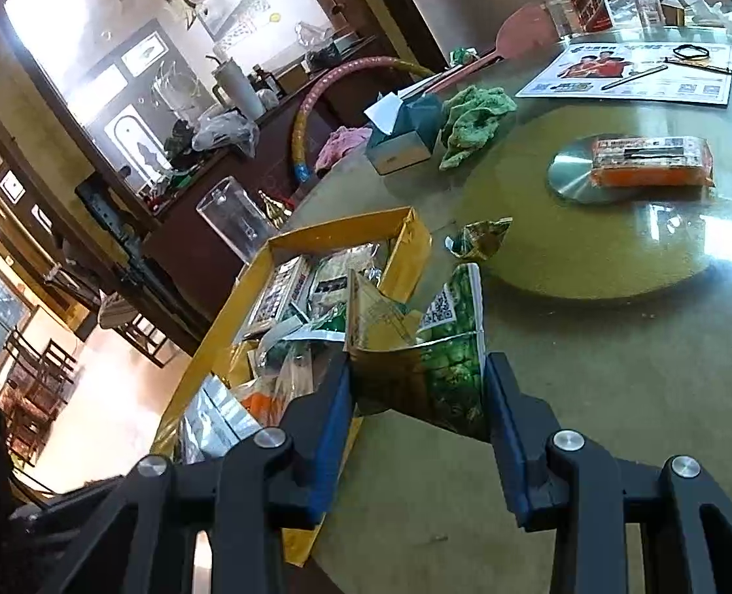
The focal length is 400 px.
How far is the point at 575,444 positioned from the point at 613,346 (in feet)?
0.734

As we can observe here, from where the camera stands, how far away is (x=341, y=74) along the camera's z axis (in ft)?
4.638

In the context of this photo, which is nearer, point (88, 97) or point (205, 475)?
point (205, 475)

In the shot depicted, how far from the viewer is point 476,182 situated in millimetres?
440

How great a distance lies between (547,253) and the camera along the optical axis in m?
0.318

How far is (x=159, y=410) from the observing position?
213.3 centimetres

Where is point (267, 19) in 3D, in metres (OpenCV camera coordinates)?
(-0.450, -1.127, 1.343)

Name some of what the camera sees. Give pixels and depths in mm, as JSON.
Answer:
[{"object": "pea packet", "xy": [421, 349], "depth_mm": 108}, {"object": "disc", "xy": [572, 170], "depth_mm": 356}]

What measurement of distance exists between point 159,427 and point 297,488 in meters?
0.382

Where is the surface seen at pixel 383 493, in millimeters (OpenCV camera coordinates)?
(10, 152, 285)

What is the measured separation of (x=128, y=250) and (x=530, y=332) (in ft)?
4.529

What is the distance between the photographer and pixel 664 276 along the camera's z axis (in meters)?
0.237

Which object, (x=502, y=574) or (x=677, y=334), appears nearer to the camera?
(x=502, y=574)

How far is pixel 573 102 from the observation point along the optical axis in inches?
17.10

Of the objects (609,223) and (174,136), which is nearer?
(609,223)

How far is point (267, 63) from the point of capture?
1.410 metres

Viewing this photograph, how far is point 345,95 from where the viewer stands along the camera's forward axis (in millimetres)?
1503

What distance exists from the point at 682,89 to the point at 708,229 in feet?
0.801
